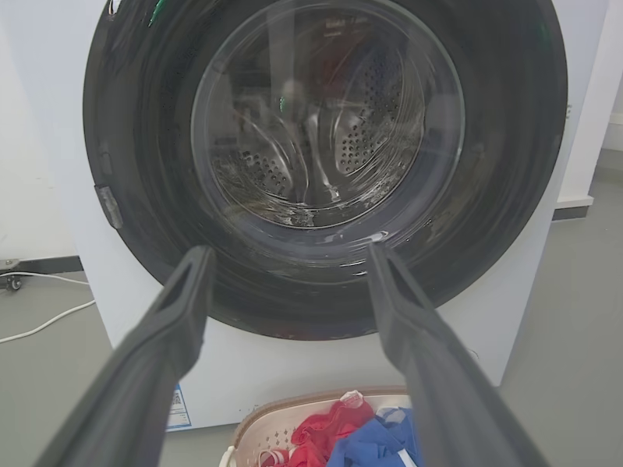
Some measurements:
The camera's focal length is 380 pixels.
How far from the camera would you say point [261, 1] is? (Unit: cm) ~34.1 cm
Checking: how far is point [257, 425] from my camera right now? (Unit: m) ~0.508 m
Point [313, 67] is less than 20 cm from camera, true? No
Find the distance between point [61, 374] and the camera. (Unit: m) ~0.778 m
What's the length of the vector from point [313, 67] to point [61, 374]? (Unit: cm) ~79.2 cm
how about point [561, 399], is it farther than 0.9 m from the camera No
